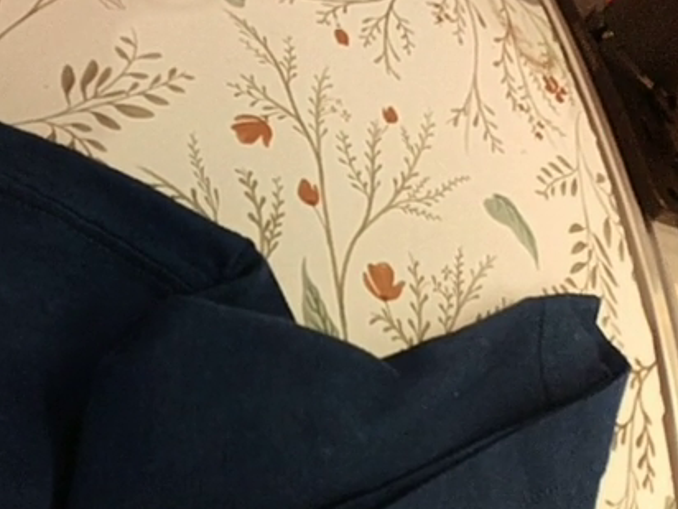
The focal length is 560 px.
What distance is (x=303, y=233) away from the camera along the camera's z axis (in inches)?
5.90

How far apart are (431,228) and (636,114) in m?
0.147

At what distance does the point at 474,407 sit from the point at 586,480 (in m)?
0.040

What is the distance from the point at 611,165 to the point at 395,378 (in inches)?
6.28

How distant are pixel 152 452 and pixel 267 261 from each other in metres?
0.059

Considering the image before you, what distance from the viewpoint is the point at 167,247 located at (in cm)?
12.7

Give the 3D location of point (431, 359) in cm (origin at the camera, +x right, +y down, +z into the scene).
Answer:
(2.4, 2.7, 14.0)

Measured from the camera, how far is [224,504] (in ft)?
0.331

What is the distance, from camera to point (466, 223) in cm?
17.5

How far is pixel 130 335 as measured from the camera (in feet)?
0.363

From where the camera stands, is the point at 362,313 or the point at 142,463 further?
the point at 362,313

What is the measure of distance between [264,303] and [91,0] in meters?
0.118

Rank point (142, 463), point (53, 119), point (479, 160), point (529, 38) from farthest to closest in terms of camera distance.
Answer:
1. point (529, 38)
2. point (479, 160)
3. point (53, 119)
4. point (142, 463)

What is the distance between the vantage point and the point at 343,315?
0.144 m

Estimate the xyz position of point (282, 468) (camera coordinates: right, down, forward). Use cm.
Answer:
(-1.1, 4.4, 10.9)

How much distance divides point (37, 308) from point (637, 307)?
20.0 centimetres

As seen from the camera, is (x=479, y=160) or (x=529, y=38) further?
(x=529, y=38)

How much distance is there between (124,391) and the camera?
101 mm

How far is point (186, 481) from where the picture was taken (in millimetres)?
99

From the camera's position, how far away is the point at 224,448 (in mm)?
105

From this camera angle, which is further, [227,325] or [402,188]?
[402,188]

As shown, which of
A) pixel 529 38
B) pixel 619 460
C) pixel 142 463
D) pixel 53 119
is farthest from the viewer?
pixel 529 38

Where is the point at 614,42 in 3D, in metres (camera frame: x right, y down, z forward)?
(0.141, -0.109, 0.251)
